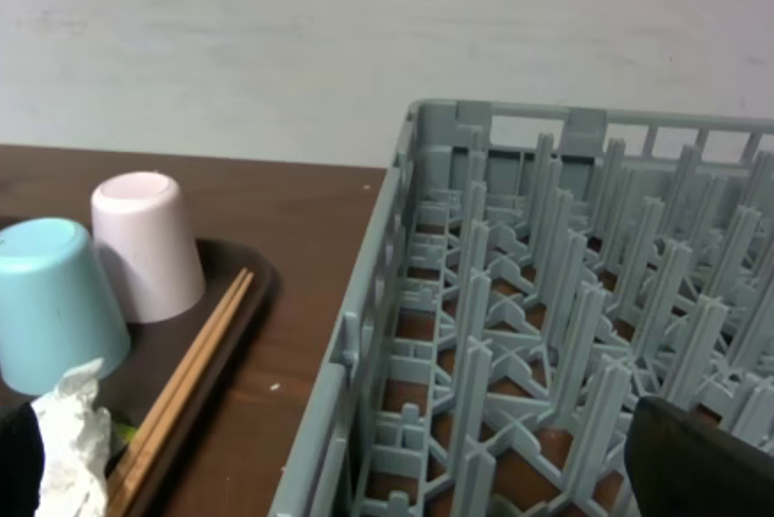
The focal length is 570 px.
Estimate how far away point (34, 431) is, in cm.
9.5
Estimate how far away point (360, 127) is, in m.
0.605
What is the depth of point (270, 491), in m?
0.277
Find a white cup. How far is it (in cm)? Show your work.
Position in the image: (140, 219)
Endpoints: (126, 173), (165, 318)
Size in the image = √((165 - 126)² + (318 - 173)²) = 150 px
Physical size ≈ 10.0 cm
Depth = focal length · physical size / size in the image = 570 · 10.0 / 150 = 38.0 cm
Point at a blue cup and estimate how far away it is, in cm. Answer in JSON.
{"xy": [57, 323], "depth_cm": 31.4}
